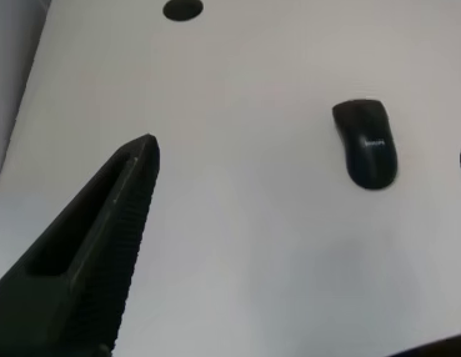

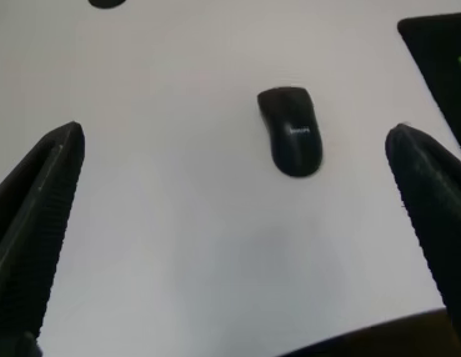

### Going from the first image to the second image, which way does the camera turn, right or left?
right

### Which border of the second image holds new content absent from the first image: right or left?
right

